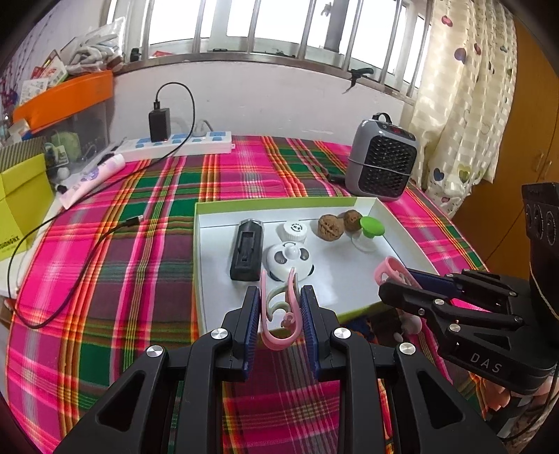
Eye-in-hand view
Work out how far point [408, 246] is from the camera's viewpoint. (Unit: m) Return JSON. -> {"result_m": 0.232}
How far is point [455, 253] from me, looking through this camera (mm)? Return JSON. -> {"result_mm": 281}
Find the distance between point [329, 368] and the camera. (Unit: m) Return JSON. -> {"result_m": 0.064}
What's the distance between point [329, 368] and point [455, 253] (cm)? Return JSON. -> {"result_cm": 36.2}
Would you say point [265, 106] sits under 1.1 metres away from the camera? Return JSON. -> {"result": true}
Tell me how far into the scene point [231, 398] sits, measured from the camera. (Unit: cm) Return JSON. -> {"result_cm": 12.0}
